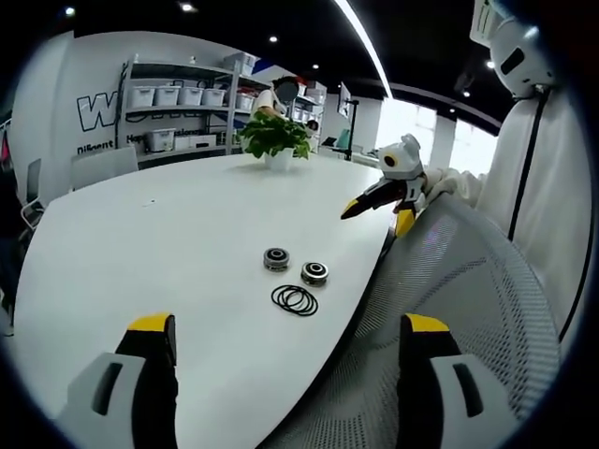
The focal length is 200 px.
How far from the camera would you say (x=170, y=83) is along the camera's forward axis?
5.718 feet

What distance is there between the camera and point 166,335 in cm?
7.1

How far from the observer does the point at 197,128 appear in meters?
2.503

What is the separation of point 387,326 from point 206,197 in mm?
557

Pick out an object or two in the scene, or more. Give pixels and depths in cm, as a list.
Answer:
- wheels (276, 259): 30.8 cm

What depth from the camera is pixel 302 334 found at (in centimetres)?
21.1

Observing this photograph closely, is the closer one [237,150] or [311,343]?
[311,343]

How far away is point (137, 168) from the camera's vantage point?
86.6cm

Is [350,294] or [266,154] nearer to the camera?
[350,294]

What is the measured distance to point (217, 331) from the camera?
0.195 m

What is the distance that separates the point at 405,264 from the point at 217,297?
0.983 ft

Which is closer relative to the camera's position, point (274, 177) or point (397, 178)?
point (397, 178)

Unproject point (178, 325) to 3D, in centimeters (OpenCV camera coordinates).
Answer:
(-14.0, 11.8, 18.6)

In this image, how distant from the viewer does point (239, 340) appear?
19.0 cm

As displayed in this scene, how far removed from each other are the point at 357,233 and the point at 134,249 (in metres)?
0.499

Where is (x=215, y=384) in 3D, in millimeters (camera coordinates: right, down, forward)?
(-77, 154, 136)

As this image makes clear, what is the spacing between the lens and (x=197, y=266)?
0.288 meters

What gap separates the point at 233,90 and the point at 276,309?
9.165ft
